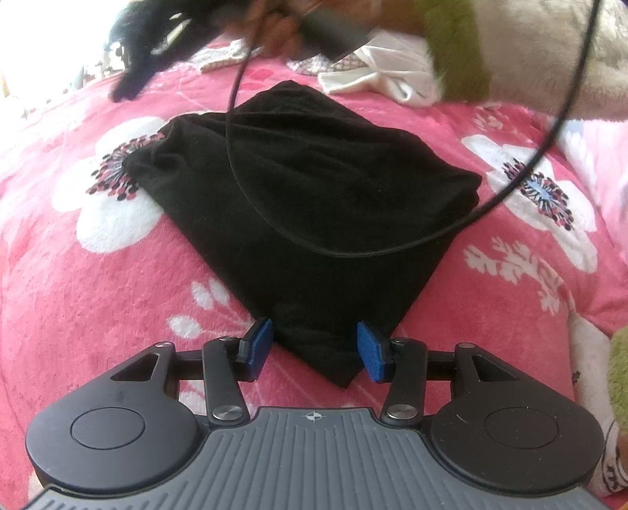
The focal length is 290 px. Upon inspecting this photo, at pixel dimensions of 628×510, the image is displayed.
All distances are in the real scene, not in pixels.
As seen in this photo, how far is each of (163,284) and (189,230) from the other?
45 mm

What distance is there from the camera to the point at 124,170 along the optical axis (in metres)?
0.248

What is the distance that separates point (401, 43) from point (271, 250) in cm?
44.2

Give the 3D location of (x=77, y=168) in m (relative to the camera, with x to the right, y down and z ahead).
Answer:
(-0.285, -0.105, 0.252)

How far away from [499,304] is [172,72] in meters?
0.644

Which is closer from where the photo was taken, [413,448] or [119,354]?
[413,448]

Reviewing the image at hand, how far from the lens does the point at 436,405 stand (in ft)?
0.453

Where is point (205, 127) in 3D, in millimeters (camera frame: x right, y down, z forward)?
(-111, -130, 259)

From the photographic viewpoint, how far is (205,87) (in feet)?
1.327

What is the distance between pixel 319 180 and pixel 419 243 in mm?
86

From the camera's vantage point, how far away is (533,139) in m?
0.399

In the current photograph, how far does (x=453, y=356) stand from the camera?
93 millimetres

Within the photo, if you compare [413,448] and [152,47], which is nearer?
[413,448]

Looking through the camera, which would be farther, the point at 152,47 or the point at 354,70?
the point at 354,70

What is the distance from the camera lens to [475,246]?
22.5 cm

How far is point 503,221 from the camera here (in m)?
0.254

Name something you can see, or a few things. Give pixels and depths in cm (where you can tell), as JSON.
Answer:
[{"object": "dark cloth", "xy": [340, 186], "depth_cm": 21.1}, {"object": "black cable", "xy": [231, 157]}, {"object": "pink flowered bedspread", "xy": [97, 274], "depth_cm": 17.2}, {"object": "black garment", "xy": [314, 188], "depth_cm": 20.7}, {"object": "green sleeve", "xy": [459, 43]}]

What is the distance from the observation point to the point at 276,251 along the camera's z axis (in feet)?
0.603
